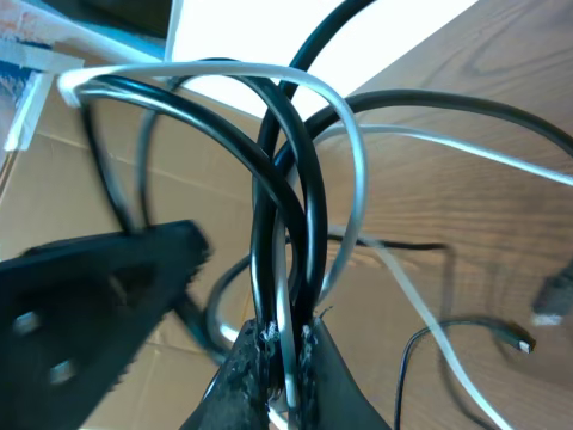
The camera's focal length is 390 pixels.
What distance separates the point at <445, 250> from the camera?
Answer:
41.0 centimetres
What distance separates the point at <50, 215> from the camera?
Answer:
84.0 centimetres
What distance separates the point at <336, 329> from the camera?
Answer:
55.8 centimetres
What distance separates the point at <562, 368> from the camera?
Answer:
27.5 centimetres
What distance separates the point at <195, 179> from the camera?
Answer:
93.7 centimetres
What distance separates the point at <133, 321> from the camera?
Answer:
13.7 centimetres
